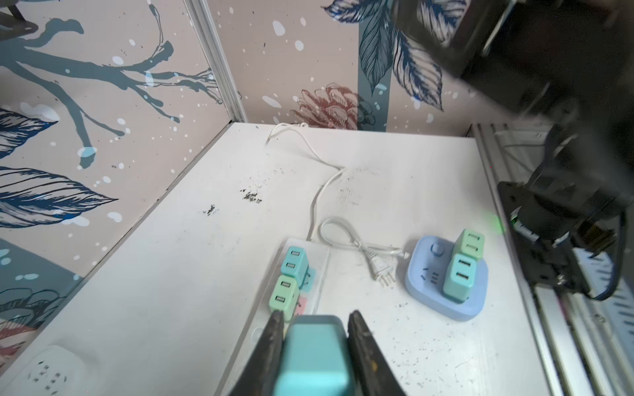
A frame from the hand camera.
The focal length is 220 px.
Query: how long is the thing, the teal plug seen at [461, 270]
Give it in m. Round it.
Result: around 0.05 m
